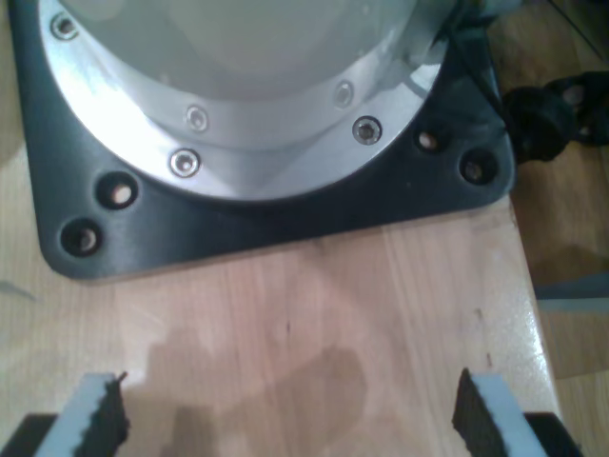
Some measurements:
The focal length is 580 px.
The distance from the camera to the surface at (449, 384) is 17.8 cm.
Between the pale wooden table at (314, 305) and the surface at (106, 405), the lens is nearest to the surface at (106, 405).
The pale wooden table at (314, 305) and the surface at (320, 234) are 2.2 cm apart.
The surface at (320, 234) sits 17.6 cm from the camera.
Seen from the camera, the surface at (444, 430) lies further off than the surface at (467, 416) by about 5.7 cm.
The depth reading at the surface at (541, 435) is 11.3 cm.
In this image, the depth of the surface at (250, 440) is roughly 17.4 cm.
